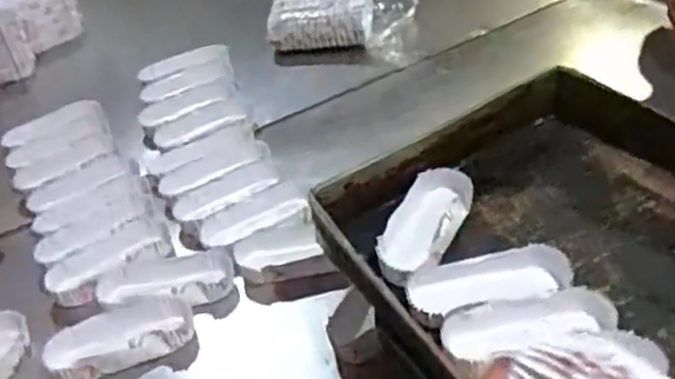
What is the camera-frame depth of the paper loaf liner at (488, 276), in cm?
63.1
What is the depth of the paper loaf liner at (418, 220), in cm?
68.0
